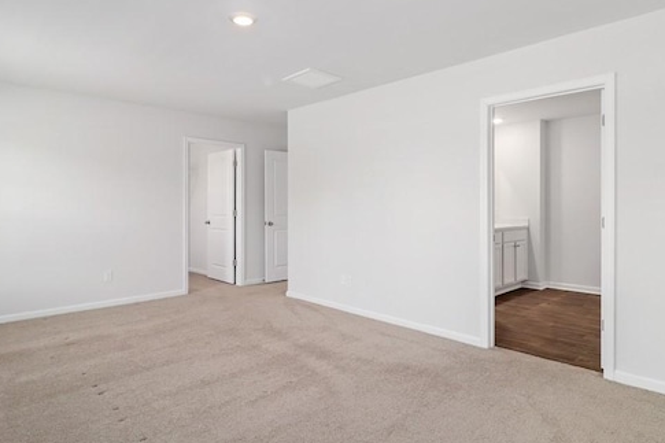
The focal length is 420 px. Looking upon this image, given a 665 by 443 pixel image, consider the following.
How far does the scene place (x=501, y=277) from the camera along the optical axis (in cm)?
560

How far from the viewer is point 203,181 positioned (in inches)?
301

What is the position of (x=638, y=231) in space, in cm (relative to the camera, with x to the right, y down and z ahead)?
(198, 6, 282)

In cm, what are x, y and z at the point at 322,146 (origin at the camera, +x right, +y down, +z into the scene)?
(-12, -90, 506)

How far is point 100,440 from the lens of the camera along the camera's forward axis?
2139 mm

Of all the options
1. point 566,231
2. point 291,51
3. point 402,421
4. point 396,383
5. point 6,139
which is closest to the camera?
point 402,421

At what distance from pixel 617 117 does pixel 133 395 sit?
3.62 m

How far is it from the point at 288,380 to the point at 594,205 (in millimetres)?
5105

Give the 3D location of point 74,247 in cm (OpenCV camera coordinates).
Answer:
(-287, 29, 463)

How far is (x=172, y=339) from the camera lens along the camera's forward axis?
3723mm

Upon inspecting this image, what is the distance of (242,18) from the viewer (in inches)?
108

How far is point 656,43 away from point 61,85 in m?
5.06

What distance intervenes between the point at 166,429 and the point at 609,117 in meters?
3.34

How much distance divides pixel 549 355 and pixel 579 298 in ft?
8.58

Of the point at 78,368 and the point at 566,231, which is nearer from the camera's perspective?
the point at 78,368

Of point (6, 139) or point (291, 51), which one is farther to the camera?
point (6, 139)

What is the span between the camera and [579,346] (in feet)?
12.0

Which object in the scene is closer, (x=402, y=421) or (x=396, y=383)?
(x=402, y=421)

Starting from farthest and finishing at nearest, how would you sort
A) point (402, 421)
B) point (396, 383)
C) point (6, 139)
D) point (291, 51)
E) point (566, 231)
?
point (566, 231)
point (6, 139)
point (291, 51)
point (396, 383)
point (402, 421)

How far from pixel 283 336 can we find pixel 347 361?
2.65 ft

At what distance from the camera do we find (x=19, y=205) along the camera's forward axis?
4.25m

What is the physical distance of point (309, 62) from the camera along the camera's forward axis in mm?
3629

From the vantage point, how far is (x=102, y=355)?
331 cm
